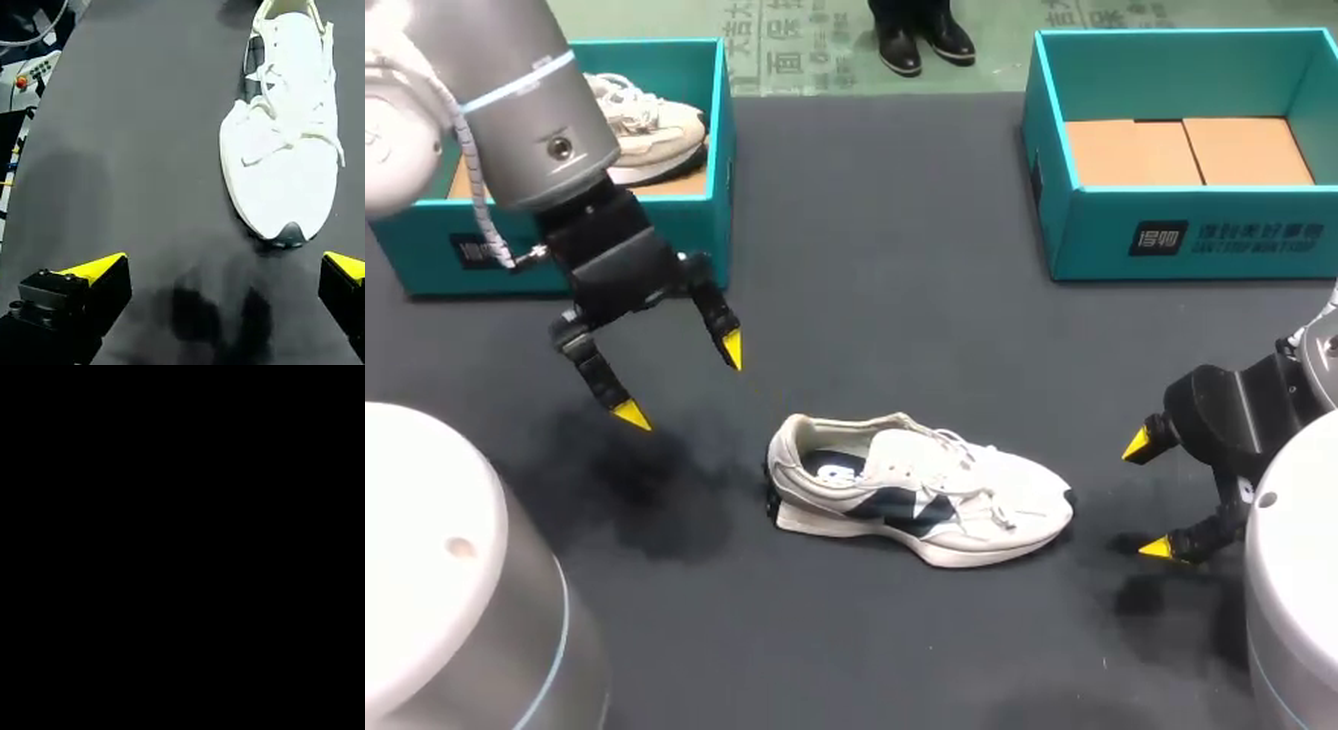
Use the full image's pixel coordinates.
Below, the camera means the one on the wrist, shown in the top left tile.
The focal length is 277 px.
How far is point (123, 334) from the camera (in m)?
0.19
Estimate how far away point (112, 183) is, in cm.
26.1
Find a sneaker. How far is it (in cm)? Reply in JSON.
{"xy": [287, 127], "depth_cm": 21.7}
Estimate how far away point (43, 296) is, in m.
0.06
